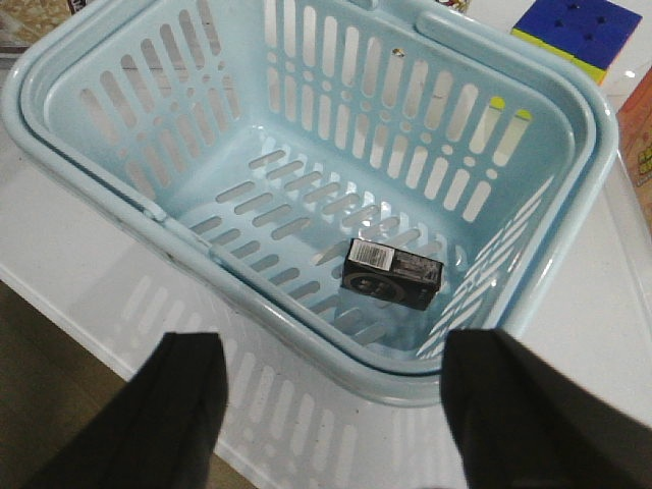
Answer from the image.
Q: how far apart the spot at (372, 146) and the spot at (569, 451)
In centimetres, please. Number only.
A: 37.8
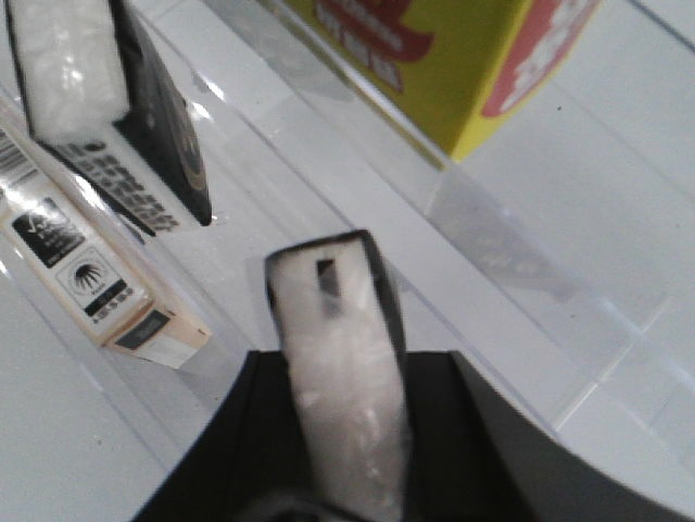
Q: how far apart the spot at (463, 459) and the spot at (395, 411)
In centimetres, please. Number only.
A: 1.5
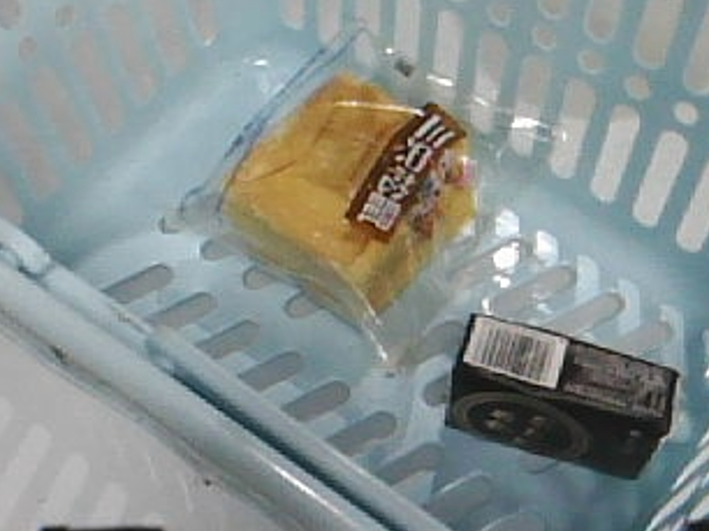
Q: how far apart the spot at (253, 284) and the spot at (276, 446)
In centimetres, please. Number only.
A: 22.8
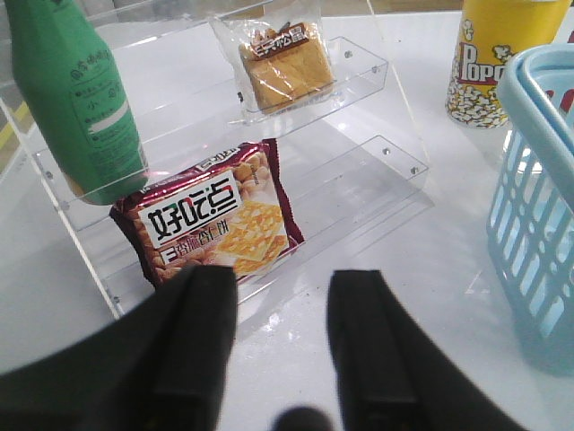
Q: how far apart the spot at (370, 204) and the spot at (372, 185)
In centimetres, please. Number only.
A: 3.1
